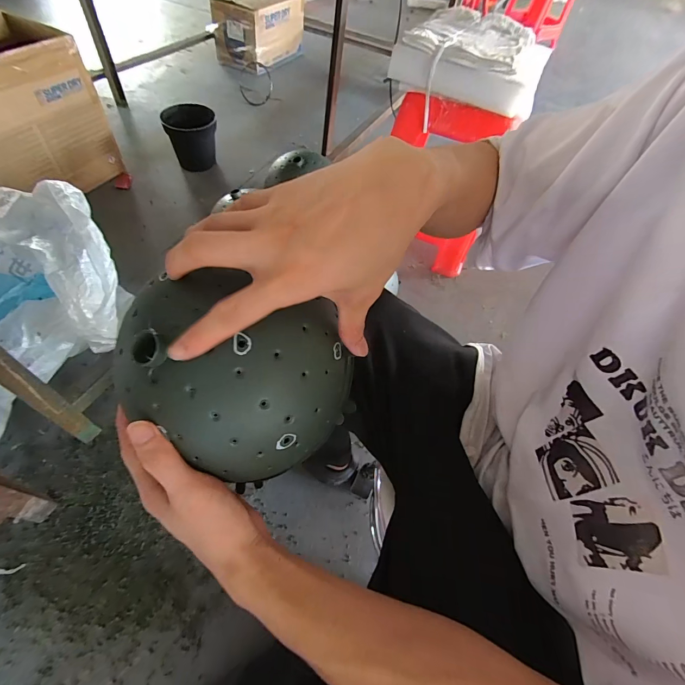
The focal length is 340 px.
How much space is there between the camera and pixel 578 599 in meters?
0.285

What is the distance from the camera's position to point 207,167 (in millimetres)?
1267

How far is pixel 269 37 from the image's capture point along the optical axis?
6.137 feet

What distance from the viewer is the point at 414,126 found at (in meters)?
0.886

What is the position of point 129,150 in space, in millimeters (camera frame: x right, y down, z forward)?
(-886, -796, 1326)

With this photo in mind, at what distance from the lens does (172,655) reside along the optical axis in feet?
1.790

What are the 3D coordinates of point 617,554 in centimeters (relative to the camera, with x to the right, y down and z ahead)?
(20.7, 16.0, 28.2)

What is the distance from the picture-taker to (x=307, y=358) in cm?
24.2

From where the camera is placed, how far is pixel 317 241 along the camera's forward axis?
0.630 feet

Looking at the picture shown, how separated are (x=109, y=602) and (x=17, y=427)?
0.412 m

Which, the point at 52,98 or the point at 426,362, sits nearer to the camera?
the point at 426,362

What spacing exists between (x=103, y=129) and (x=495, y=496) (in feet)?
5.130

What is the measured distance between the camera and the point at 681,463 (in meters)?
0.252

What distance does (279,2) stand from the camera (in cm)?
183.4

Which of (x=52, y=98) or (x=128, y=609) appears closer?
(x=128, y=609)

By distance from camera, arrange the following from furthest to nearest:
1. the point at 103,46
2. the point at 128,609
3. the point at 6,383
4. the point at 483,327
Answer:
the point at 103,46 → the point at 483,327 → the point at 128,609 → the point at 6,383

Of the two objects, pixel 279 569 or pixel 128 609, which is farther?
pixel 128 609

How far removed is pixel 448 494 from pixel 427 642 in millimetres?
176

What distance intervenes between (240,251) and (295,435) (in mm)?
134

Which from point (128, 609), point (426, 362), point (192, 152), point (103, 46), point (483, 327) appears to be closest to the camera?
point (426, 362)

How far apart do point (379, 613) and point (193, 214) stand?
1249 mm

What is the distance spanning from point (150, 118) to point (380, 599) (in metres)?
1.978

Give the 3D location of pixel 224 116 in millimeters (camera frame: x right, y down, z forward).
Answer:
(-606, -1150, 1659)
